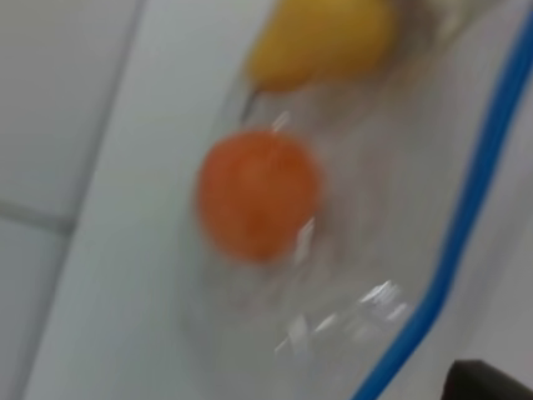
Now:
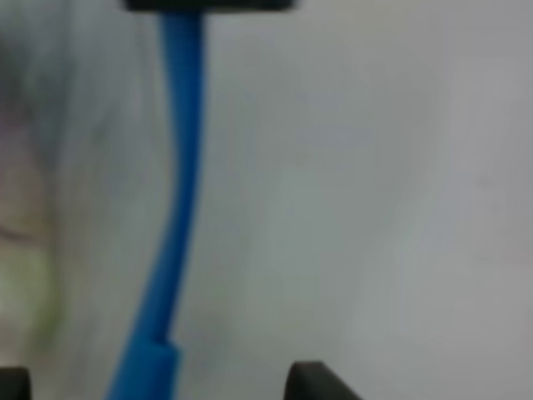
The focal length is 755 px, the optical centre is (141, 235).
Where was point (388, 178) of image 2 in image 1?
out of view
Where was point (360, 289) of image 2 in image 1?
out of view
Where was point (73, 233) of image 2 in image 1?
[466, 47]
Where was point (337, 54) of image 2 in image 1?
out of view
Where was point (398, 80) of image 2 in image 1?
out of view
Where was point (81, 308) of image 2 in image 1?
[469, 88]
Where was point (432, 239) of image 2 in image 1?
out of view
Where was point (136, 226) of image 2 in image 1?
[503, 46]
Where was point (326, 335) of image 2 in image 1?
out of view
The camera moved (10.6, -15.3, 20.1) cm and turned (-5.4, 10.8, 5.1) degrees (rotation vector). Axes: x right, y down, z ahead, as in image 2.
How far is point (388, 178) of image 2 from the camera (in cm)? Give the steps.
Same point in image 1: out of view, so can't triangulate
Depth: about 19.1 cm
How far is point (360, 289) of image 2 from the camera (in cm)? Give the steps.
Same point in image 1: out of view, so can't triangulate
Depth: about 19.3 cm
